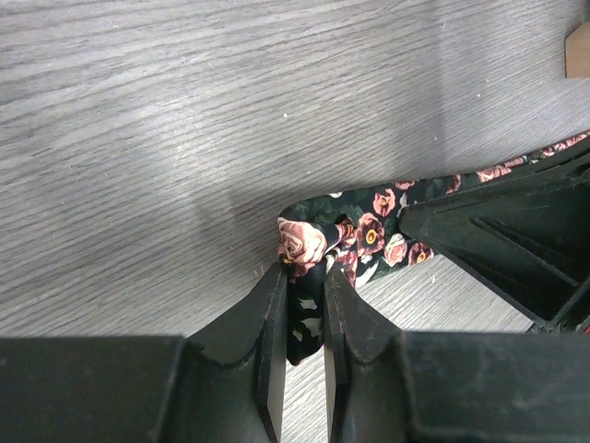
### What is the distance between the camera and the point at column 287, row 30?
The picture puts the point at column 287, row 30 at a depth of 0.148 m.

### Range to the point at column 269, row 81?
From where the picture was taken, the point at column 269, row 81 is about 0.148 m away.

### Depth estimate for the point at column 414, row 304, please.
From the lens, the point at column 414, row 304 is about 0.237 m away.

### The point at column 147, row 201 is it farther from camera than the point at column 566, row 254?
no

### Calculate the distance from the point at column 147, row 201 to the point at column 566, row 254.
From the point at column 147, row 201 to the point at column 566, row 254 it is 0.164 m.

